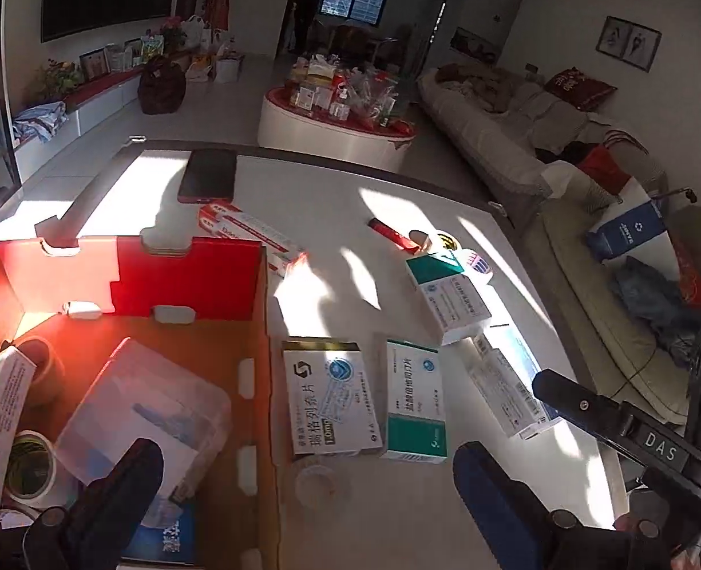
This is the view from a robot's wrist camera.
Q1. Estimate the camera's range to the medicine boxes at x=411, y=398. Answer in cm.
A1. 28.3 cm

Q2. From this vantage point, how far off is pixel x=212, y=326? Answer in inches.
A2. 11.4 in

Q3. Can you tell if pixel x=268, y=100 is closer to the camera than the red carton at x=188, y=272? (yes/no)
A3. no

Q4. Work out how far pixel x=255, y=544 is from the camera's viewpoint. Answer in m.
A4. 0.176 m

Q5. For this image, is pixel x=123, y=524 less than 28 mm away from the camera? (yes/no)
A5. no

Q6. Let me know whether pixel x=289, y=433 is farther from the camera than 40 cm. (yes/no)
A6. no

